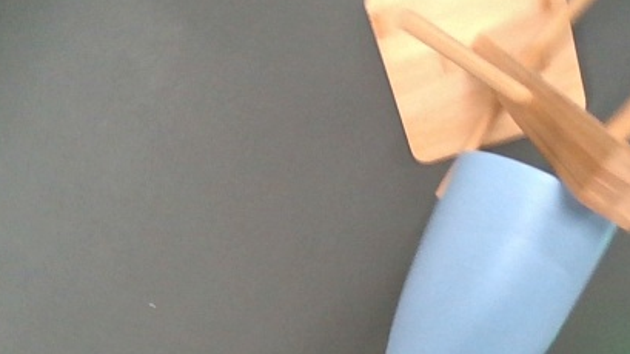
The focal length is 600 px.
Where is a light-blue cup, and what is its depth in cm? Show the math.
Position in the image: (512, 250)
Edge pixels: (418, 253), (559, 328)
Size in pixels = √((559 − 418)² + (328 − 253)²) = 160 px
Physical size ≈ 6.9 cm
Depth = focal length × physical size ÷ size in pixels = 600 × 6.9 ÷ 160 = 25.9 cm
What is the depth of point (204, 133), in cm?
56.2
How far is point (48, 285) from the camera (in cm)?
63.2
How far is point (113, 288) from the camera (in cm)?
63.0
